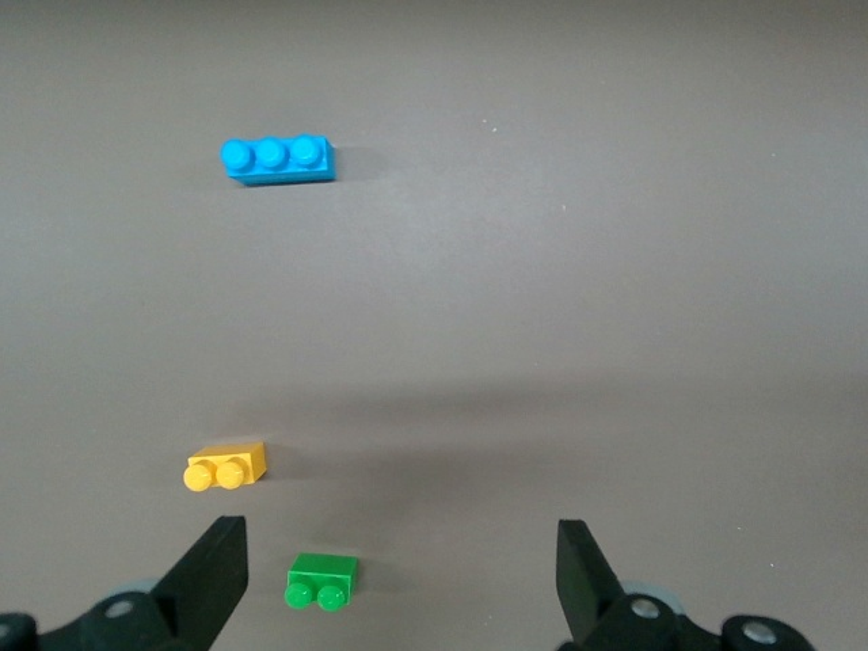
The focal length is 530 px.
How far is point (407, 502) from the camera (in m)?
0.548
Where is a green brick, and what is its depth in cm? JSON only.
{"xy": [320, 577], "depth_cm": 51.6}
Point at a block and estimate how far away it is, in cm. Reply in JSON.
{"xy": [303, 159], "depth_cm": 47.0}
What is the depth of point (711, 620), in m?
0.556
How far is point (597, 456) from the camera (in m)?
0.542
